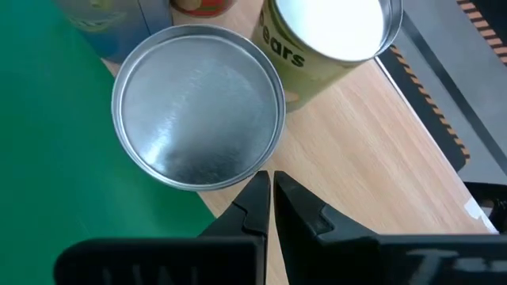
the silver-topped can seen at (199, 119) how wide
(Unit: mm) Leave out the unit.
72
What depth does the camera see the silver-topped can seen at (199, 119) at (mm)? Leave out the unit.
113
